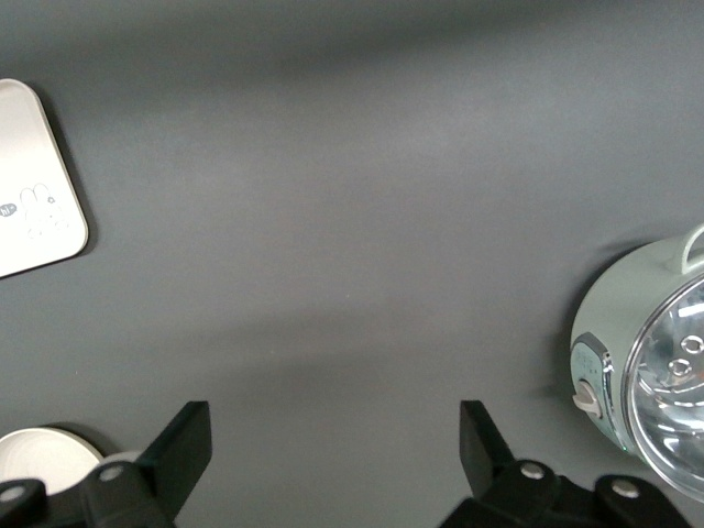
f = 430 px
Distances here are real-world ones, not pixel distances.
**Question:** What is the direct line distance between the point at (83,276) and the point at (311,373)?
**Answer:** About 0.323 meters, straight-line.

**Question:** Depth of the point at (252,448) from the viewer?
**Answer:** Roughly 0.575 meters from the viewpoint.

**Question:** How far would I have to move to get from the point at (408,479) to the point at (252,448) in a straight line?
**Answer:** It's about 0.214 meters.

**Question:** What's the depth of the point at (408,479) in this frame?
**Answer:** Around 0.563 meters.

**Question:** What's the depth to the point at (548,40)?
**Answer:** Around 0.449 meters.

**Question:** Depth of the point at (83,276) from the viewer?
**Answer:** Its depth is about 0.549 meters.

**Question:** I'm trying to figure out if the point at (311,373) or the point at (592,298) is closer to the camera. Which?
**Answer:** That would be the point at (592,298).

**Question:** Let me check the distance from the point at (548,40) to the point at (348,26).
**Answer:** Estimated: 0.215 meters.

